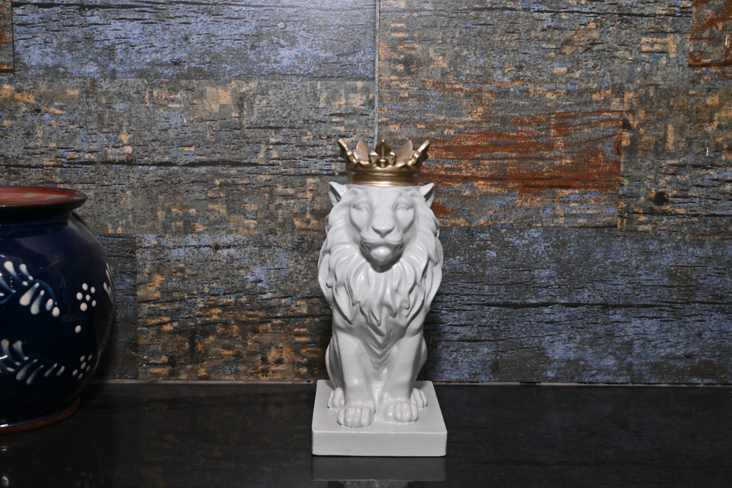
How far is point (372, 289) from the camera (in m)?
0.609
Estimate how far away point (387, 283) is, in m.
0.606
